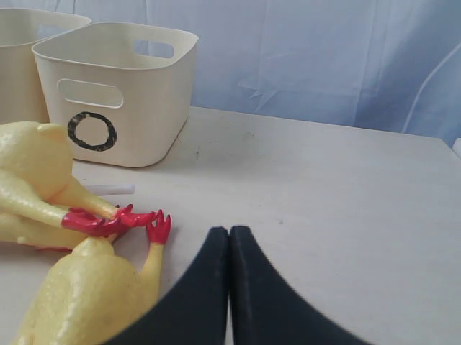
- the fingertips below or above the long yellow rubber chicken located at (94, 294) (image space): above
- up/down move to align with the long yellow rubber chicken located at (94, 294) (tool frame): 9.1 cm down
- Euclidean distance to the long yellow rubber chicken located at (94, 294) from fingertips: 15.1 cm
